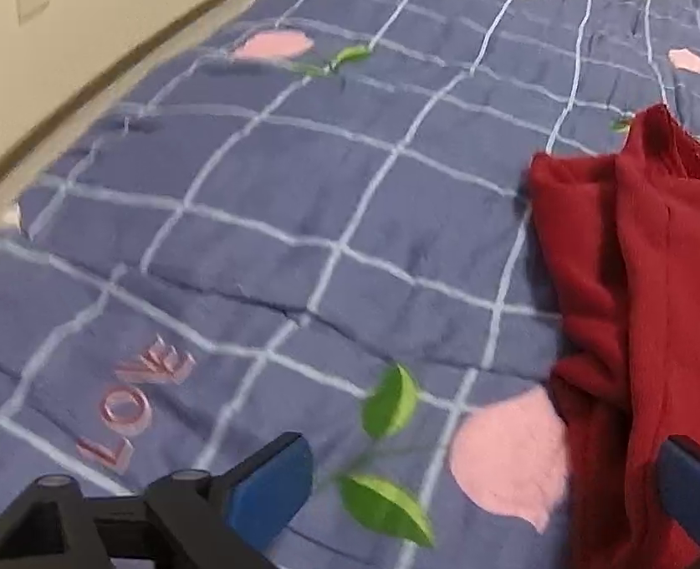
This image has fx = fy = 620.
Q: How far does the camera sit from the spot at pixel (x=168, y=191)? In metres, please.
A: 0.26 metres
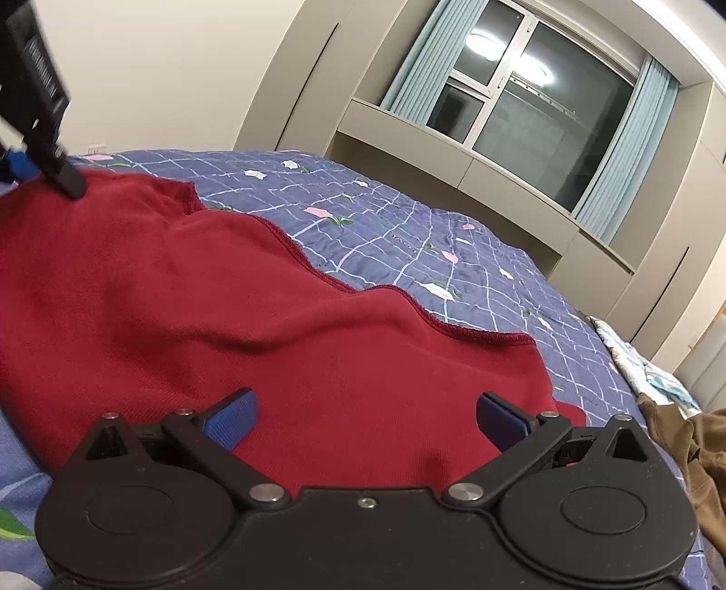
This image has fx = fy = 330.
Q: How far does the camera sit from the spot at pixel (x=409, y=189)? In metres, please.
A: 1.73 metres
